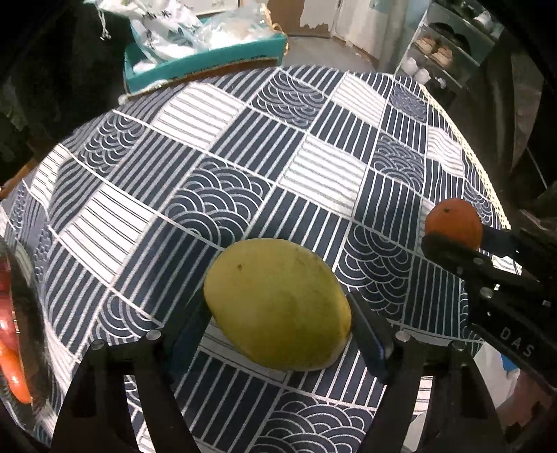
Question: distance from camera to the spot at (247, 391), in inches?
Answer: 4.5 in.

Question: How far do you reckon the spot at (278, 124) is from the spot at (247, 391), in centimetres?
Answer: 23.6 cm.

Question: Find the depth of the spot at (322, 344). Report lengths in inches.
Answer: 3.2 in.

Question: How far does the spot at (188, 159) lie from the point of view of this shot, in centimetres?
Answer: 17.5 cm.

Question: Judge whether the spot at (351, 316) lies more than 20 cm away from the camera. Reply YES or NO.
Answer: NO.

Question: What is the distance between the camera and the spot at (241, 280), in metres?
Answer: 0.087 m.

